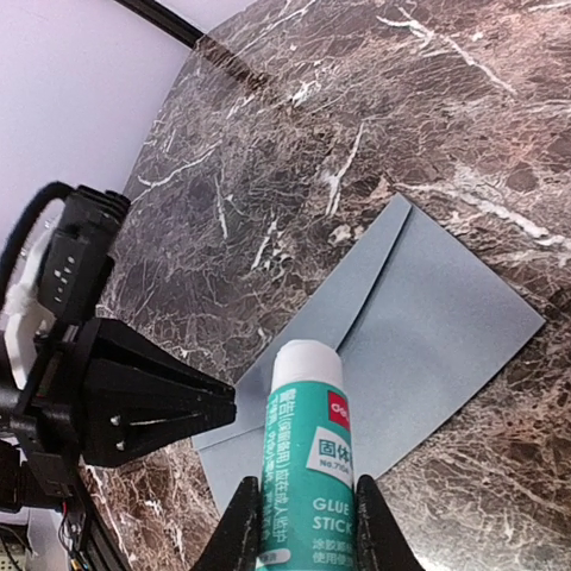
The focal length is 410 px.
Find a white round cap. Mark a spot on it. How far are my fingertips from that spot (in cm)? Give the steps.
Where the fingertips would meet: at (306, 492), depth ~ 9.4 cm
White round cap: at (305, 359), depth ~ 11.4 cm
Forward = object depth - fingertip depth = 11.4 - 9.4 = 2.0 cm
Right of the fingertips ~ 0.0 cm
Down from the fingertips ~ -3.1 cm
Total distance = sqrt(forward**2 + right**2 + down**2) = sqrt(2.0**2 + 0.0**2 + (-3.1)**2) = 3.7 cm
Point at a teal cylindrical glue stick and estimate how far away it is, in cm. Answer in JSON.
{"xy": [307, 514], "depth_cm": 7.5}
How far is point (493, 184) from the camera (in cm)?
18.3
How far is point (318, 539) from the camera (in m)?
0.071
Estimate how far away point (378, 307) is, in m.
0.208
